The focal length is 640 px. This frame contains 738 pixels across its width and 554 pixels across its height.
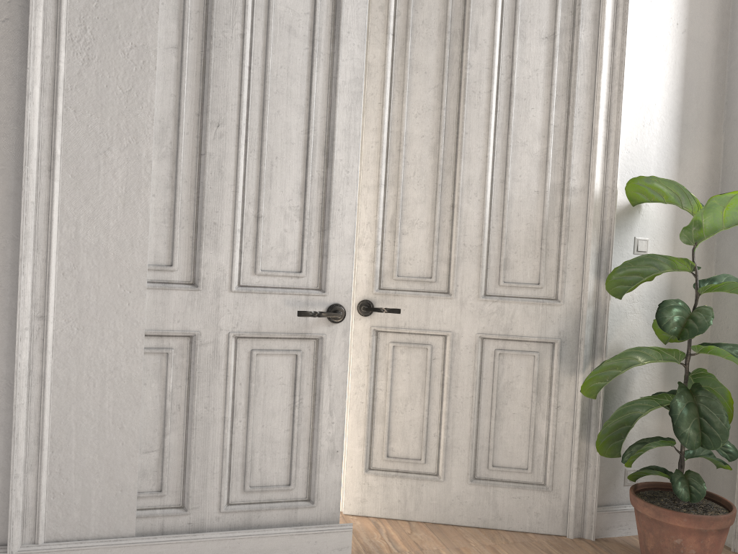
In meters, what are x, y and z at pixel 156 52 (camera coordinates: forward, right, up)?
(2.32, -0.77, 0.84)

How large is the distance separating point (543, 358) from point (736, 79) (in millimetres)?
1597

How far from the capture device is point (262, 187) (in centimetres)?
248

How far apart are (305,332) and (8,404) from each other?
1078mm

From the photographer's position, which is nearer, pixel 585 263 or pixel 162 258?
pixel 162 258

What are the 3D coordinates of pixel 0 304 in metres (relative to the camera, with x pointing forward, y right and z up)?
(2.21, -1.27, -0.07)

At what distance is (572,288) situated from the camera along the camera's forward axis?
2.89 m

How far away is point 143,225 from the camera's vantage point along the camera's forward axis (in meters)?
2.33

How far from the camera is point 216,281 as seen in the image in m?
2.43

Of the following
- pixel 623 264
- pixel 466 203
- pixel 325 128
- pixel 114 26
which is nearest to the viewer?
pixel 114 26

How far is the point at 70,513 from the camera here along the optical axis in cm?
230

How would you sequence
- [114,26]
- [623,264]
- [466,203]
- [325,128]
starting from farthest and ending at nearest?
[466,203] → [623,264] → [325,128] → [114,26]

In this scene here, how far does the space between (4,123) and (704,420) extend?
2.74 meters

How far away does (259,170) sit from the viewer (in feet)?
8.15

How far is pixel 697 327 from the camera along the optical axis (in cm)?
235

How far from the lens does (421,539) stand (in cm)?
280

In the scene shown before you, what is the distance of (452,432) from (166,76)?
76.6 inches

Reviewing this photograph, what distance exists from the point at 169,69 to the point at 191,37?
0.48ft

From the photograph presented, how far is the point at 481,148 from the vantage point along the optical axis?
293 centimetres

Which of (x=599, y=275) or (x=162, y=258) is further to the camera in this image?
(x=599, y=275)

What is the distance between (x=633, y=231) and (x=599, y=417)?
86cm

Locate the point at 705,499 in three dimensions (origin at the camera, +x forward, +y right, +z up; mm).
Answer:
(2685, 1413, -911)

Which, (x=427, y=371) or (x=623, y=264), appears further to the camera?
(x=427, y=371)
